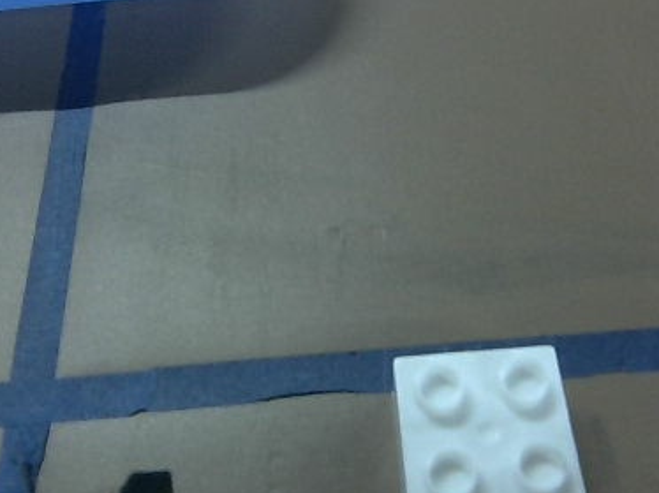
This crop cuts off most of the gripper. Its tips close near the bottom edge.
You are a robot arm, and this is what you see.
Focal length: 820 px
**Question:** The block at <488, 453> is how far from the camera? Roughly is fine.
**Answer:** Maybe 0.15 metres.

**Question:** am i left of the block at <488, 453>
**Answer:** yep

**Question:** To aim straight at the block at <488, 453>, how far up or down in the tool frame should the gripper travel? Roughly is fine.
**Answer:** Should be 0.01 metres up.

